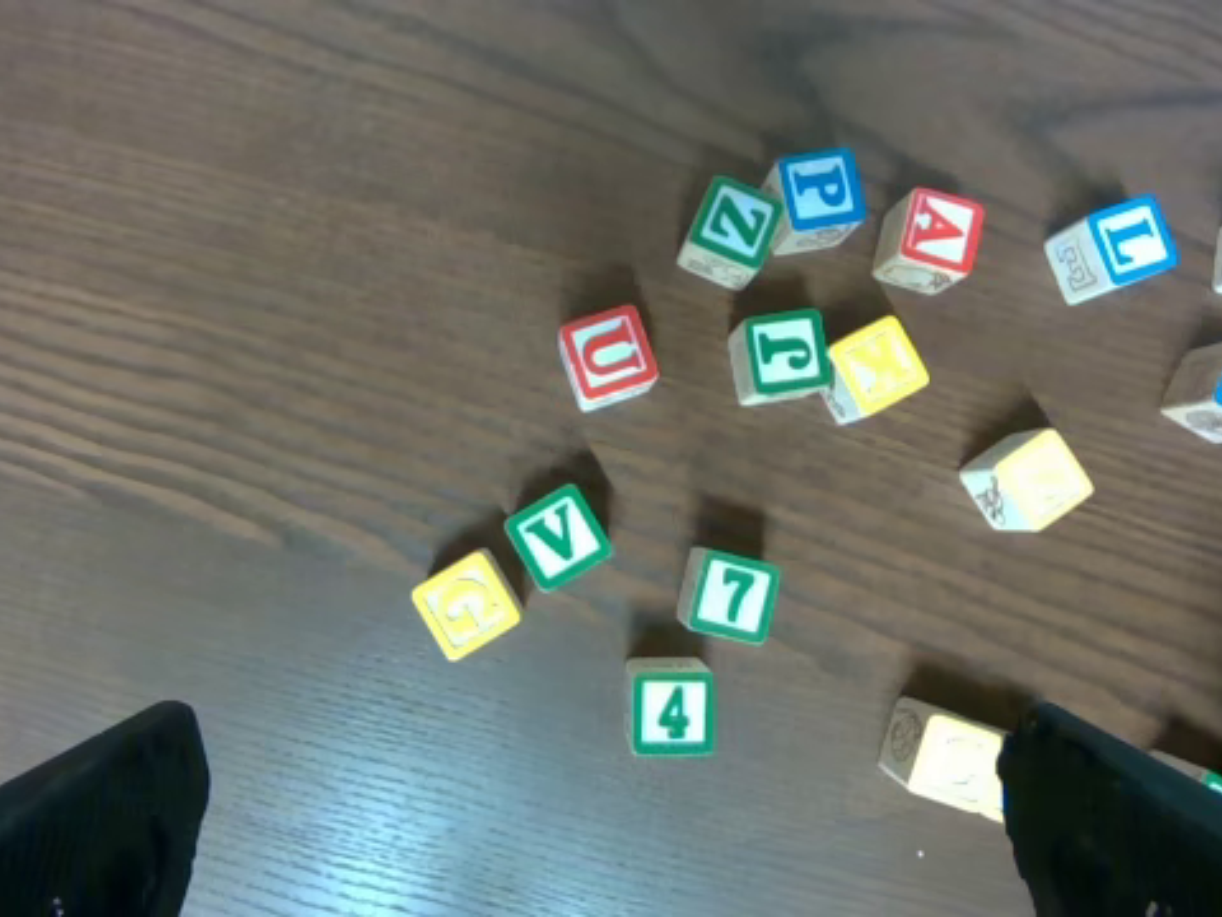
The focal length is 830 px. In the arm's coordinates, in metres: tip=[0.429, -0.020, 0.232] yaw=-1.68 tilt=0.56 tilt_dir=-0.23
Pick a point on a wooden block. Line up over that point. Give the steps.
Wooden block: at (1113, 250)
Spot straight below the gripper: (549, 601)
Offset right in the picture ≈ 0.219 m
Offset up in the picture ≈ 0.139 m
Picture right, in the arm's axes = (cos(yaw), sin(yaw)) = (cos(-1.68), sin(-1.68)) = (-0.109, -0.994)
Picture up, in the arm's axes = (-sin(yaw), cos(yaw)) = (0.994, -0.109)
Move = offset right × picture right + offset up × picture up = 0.219 × (-0.109, -0.994) + 0.139 × (0.994, -0.109) = (0.114, -0.233) m
Target = tip + move = (0.429, -0.020) + (0.114, -0.233) = (0.543, -0.253) m
Distance to move = √(0.114² + (-0.233)²) = 0.259 m
Lined up before moving (within 0.02 m)? 0.259 ≥ 0.02, so no
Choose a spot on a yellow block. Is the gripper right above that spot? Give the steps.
Yellow block: at (469, 607)
Spot straight below the gripper: (549, 601)
Offset right in the picture ≈ -0.029 m
Offset up in the picture ≈ 0.000 m
Picture right, in the arm's axes = (cos(yaw), sin(yaw)) = (cos(-1.68), sin(-1.68)) = (-0.109, -0.994)
Picture up, in the arm's axes = (-sin(yaw), cos(yaw)) = (0.994, -0.109)
Move = offset right × picture right + offset up × picture up = -0.029 × (-0.109, -0.994) + 0.000 × (0.994, -0.109) = (0.003, 0.029) m
Target = tip + move = (0.429, -0.020) + (0.003, 0.029) = (0.432, 0.009) m
Distance to move = √(0.003² + 0.029²) = 0.029 m
Lined up (within 0.02 m)? 0.029 ≥ 0.02, so no
